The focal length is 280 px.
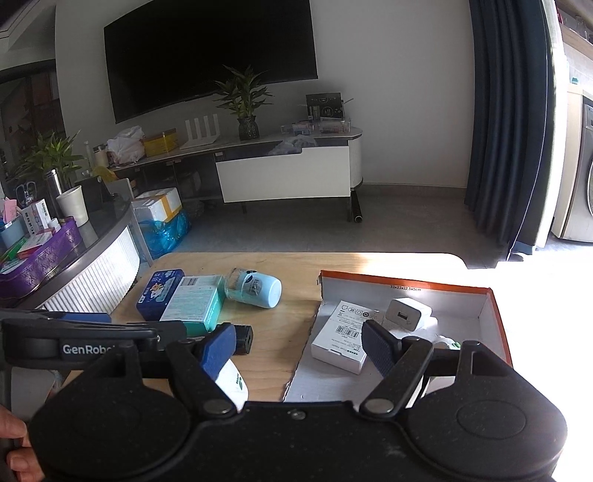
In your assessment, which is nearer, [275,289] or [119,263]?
[275,289]

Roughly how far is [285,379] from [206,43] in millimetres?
1624

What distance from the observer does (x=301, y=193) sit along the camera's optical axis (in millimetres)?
1203

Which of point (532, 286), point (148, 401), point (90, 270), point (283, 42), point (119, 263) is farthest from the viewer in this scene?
point (283, 42)

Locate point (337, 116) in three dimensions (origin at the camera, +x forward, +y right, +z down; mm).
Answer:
(1300, 204, -749)

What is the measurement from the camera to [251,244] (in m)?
1.277

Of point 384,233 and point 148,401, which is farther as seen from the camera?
point 384,233

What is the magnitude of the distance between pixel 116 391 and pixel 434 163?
170.2 cm

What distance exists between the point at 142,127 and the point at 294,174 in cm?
117.9

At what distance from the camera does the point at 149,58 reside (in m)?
1.159

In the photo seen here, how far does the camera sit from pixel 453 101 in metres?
1.154

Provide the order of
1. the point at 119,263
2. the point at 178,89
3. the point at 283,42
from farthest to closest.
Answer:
the point at 178,89, the point at 283,42, the point at 119,263

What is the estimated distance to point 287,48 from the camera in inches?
44.14

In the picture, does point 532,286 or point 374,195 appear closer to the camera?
point 532,286

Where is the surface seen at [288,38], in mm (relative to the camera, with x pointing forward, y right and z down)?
(1087, -48, -1143)

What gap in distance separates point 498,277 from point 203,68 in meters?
1.770

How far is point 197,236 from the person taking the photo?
4.591 ft

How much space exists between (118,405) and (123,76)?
2.010 metres

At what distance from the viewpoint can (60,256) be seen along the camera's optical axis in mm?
437

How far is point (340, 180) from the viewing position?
44.88 inches

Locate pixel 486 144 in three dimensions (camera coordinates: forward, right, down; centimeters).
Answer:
(108.5, 96.0, -59.0)

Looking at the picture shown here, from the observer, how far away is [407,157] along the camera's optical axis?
1.429 m

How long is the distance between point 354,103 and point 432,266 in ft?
4.038
